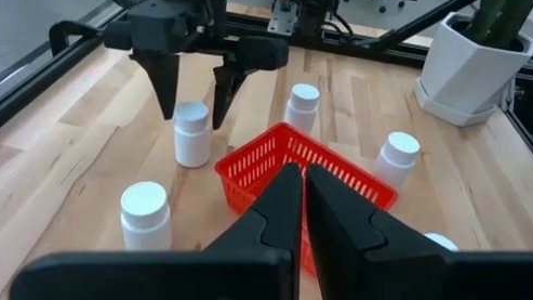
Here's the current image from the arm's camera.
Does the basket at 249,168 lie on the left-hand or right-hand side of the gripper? Left.
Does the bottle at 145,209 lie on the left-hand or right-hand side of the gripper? Left.
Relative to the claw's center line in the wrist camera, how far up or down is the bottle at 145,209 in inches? Down 4.2 inches.
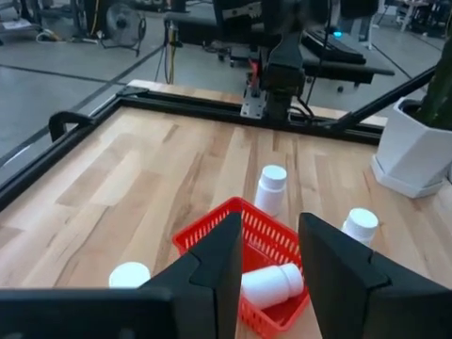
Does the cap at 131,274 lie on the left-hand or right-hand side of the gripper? Left.
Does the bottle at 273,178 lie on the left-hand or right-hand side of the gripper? Right.
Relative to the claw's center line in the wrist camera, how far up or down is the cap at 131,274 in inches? Down 5.0 inches.
